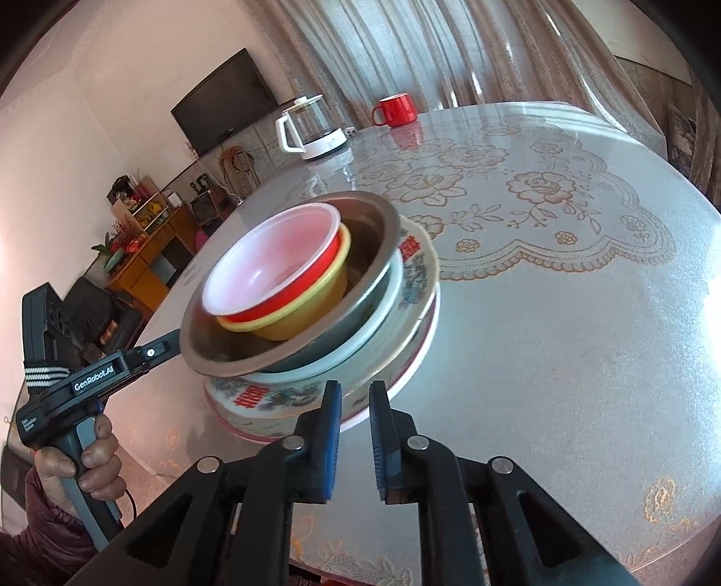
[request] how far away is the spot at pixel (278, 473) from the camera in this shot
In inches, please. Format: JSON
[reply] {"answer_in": 2.5}
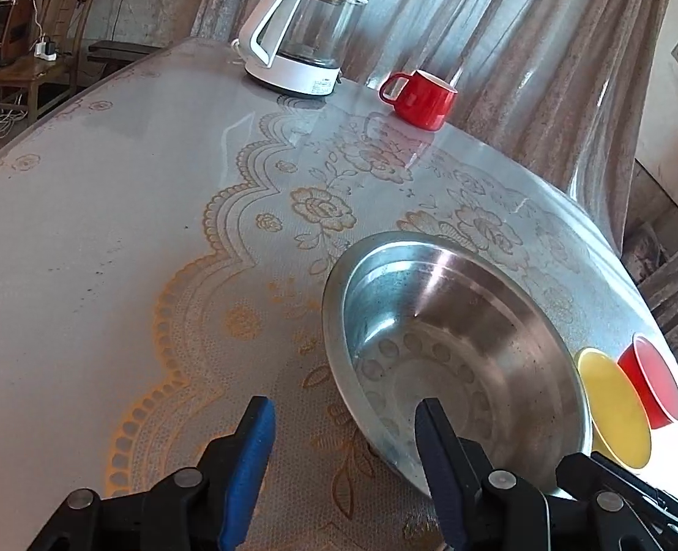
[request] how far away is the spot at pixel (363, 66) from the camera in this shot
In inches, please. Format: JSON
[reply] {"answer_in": 59.3}
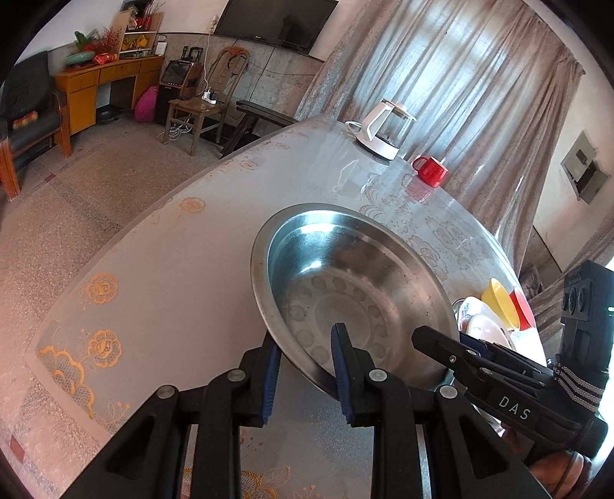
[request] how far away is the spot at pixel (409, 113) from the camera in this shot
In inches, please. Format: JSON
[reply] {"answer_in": 54.3}
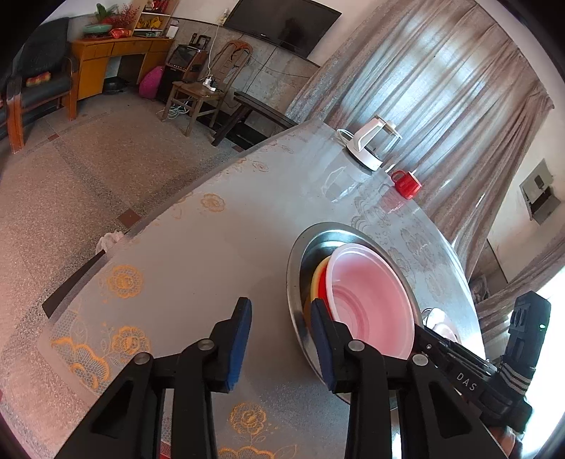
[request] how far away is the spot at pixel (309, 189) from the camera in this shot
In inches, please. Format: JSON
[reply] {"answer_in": 13.2}
